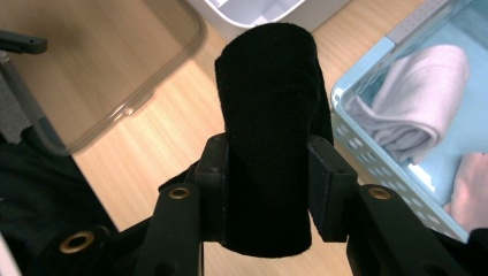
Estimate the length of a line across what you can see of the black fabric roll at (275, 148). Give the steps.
Physical span ≈ 8.3 cm
Opposite edges: (270, 23), (280, 256)
Span in pixels = √((280 - 270)² + (256 - 23)²) = 233 px
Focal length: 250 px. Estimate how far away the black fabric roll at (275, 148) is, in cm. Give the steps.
Depth = focal length · physical span / span in pixels = 250 · 8.3 / 233 = 8.9 cm
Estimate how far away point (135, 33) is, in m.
0.308
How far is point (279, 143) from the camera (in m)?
0.086
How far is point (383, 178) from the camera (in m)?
0.209
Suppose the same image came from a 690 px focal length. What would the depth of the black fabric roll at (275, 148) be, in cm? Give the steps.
Depth = focal length · physical span / span in pixels = 690 · 8.3 / 233 = 24.6 cm
